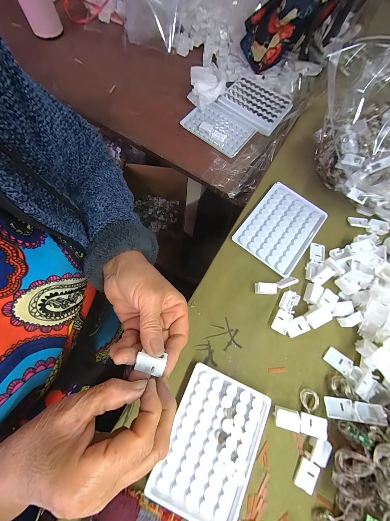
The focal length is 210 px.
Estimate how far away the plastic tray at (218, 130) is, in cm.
41.7
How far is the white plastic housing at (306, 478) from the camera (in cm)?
22.7
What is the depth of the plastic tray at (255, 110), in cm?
42.9
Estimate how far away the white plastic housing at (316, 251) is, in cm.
30.1
